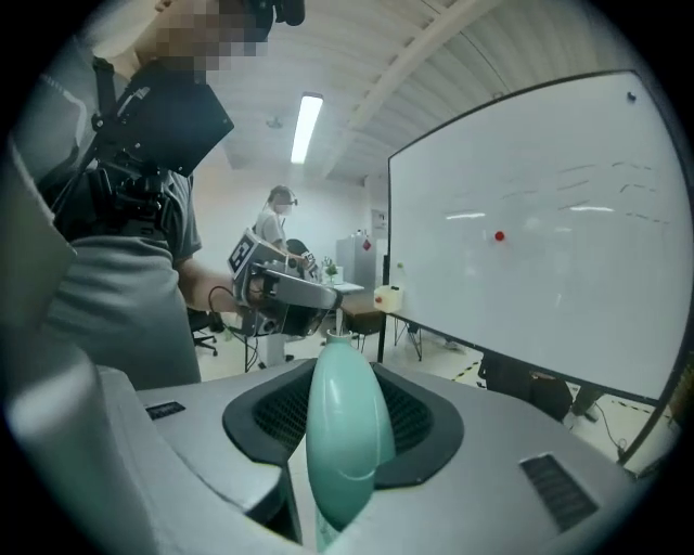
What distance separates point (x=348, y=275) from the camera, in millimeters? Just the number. 3296
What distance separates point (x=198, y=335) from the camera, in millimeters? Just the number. 2248
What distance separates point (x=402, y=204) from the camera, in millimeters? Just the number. 893
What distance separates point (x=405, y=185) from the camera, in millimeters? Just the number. 866
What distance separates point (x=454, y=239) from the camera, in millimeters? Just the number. 634
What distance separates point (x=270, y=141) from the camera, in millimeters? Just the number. 2383
